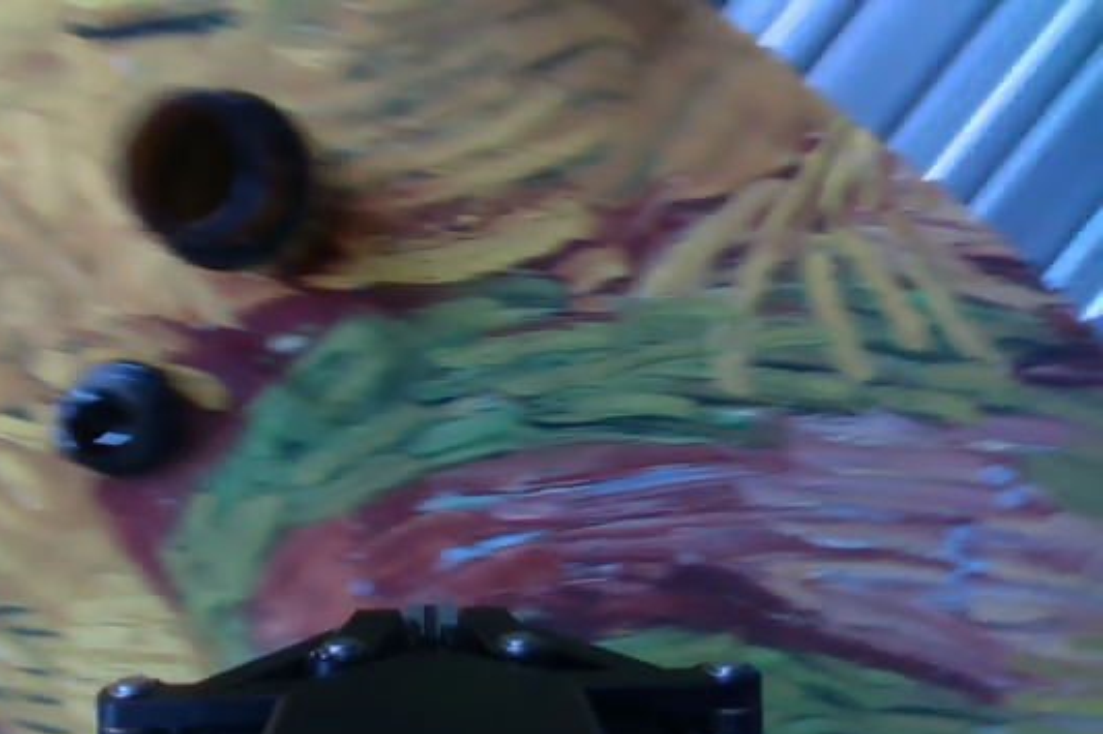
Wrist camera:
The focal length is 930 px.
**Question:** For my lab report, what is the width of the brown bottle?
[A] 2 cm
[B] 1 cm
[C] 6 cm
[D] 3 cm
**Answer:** C

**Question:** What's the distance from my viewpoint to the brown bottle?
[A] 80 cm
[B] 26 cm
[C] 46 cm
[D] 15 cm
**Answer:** B

